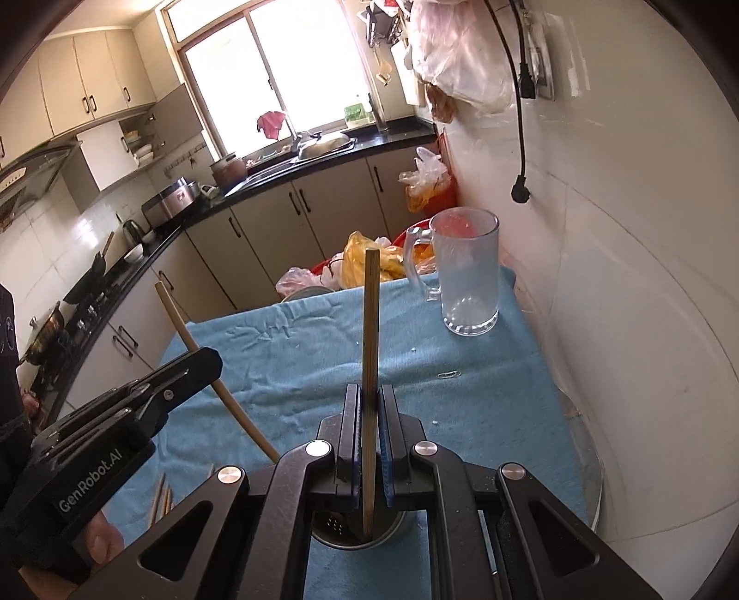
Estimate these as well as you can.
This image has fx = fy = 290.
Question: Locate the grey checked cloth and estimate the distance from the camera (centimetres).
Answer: This image doesn't seem to have a grey checked cloth in it.

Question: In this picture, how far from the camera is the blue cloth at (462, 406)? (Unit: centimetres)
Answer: Maybe 29.5 centimeters.

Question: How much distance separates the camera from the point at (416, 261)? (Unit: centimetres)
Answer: Approximately 79.2 centimeters.

